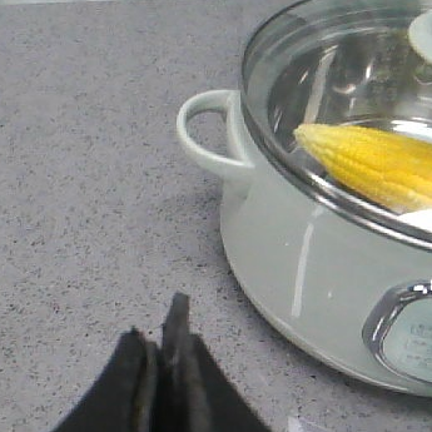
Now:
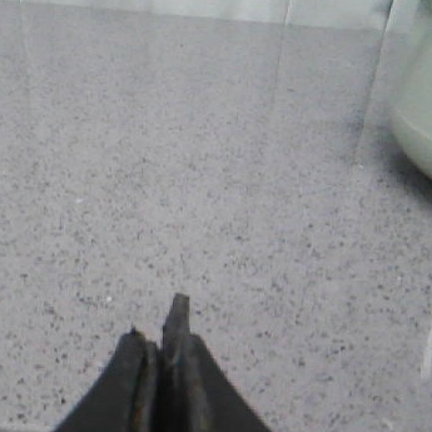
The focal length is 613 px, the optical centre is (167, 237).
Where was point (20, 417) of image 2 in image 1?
out of view
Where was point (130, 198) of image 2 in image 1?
[6, 377]
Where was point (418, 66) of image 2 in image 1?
[236, 218]
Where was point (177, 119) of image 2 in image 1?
[41, 226]
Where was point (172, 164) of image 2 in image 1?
[40, 310]
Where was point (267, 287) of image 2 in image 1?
out of view
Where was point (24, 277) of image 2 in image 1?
out of view
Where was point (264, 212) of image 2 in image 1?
hidden
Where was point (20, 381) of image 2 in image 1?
out of view
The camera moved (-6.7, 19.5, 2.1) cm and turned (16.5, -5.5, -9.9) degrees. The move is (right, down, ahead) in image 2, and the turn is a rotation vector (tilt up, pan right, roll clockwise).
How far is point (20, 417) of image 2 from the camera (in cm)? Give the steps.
Match in image 1: out of view, so can't triangulate
Depth by eye ≈ 19.3 cm
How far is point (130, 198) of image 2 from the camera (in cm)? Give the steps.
Match in image 1: (6, 377)
Lens distortion: small
Without the rotation = (6, 377) rotated by (-16.5, 5.5, 9.9) degrees = (14, 546)
Shift in y = 546 − 198 = 348 px
Pixels from centre = 546 − 237 = 309 px
Depth = (focal length × move down − pixels from centre × move ahead) ÷ shift = (613 × 19.5 − 309 × 2.1) ÷ 348 = (11953.5 − 648.9) ÷ 348 = 11304.6 ÷ 348 = 32.5 cm
